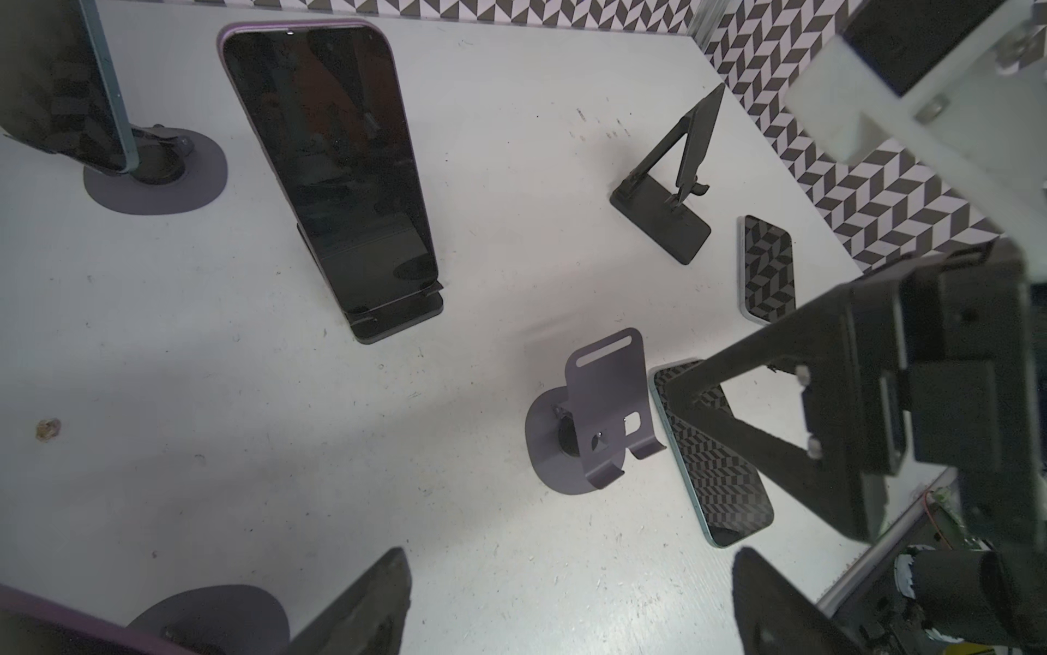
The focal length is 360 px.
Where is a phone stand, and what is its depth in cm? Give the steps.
Position in the image: (590, 417)
Edge pixels: (575, 351), (605, 487)
Span in pixels = √((605 − 575)² + (487 − 351)²) = 139 px
True span ≈ 8.9 cm
Depth = focal length × true span ÷ span in pixels = 360 × 8.9 ÷ 139 = 23.1 cm
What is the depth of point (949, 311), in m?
0.090
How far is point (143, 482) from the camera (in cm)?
21.4
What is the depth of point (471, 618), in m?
0.234
